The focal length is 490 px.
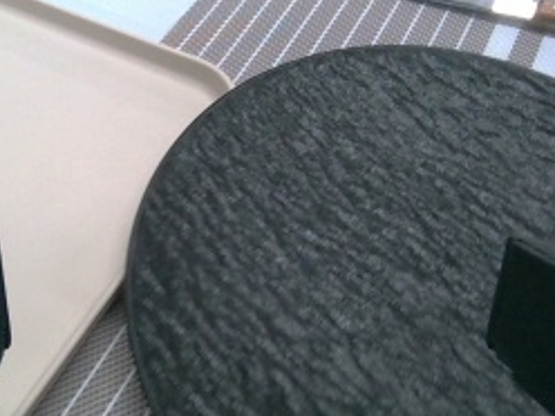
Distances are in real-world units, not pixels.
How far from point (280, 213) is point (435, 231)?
0.192 ft

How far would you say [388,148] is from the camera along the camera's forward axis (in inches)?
8.38

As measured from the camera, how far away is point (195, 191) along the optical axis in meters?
0.190

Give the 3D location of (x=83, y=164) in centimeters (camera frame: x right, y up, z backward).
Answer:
(-9.0, 2.0, -21.6)

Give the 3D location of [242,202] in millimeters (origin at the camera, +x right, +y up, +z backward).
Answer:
(-14, 2, -193)

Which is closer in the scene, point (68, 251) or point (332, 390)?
point (332, 390)

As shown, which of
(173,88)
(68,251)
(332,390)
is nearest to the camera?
(332,390)

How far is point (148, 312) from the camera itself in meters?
0.160

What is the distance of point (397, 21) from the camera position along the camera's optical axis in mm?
272

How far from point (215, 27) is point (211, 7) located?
17 mm

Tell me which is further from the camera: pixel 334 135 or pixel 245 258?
pixel 334 135

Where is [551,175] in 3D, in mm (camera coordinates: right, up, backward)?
(105, 12, -207)

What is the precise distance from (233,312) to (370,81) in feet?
0.394

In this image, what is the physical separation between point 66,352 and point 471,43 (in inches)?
9.44

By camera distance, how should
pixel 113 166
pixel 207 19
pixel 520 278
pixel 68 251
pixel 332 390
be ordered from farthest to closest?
pixel 207 19 → pixel 113 166 → pixel 68 251 → pixel 332 390 → pixel 520 278

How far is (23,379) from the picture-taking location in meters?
0.166

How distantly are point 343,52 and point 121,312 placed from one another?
0.486 ft

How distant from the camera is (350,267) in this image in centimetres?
18.6

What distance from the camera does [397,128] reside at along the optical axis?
217mm

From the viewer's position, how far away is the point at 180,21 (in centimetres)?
26.8

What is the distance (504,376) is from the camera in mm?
170

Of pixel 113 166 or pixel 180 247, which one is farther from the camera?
pixel 113 166

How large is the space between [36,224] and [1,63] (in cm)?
10.8
